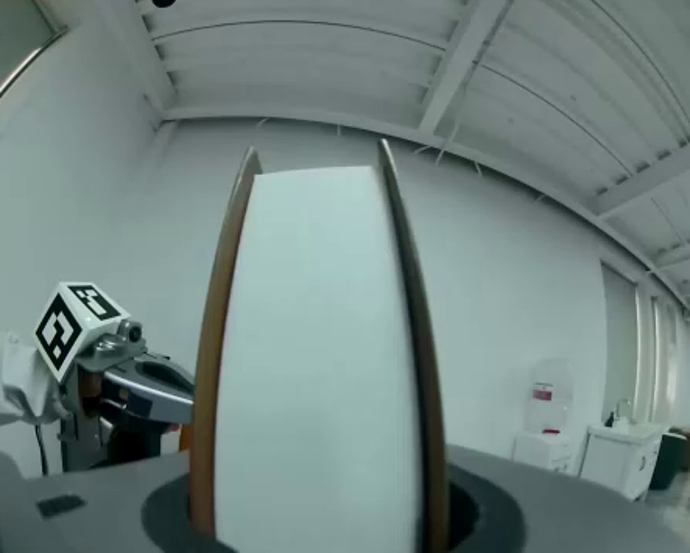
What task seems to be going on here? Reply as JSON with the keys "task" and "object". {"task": "holding an object in a gripper", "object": "thick white block with brown outer panels, resembling a book"}
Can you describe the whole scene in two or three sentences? A tall white object flanked by brown panels fills the middle of a wide-angle view inside a white-walled room with exposed ceiling beams. On the left is a gripper-like device topped by a cube with black and white square markers. In the background on the right are a white cabinet with a sink and faucet, a clear container, and some tall windows or doorways.
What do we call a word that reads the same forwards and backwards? A word that reads the same in both directions is called a palindrome.
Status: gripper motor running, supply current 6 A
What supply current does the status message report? 6 A
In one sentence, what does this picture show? A wide-angle wrist camera view shows a tall white object between two thin brown panels, with a marker cube and another robotic device to the left in a white-walled room.
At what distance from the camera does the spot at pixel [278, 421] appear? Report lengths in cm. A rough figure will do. 6
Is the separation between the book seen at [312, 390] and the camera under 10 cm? Yes.
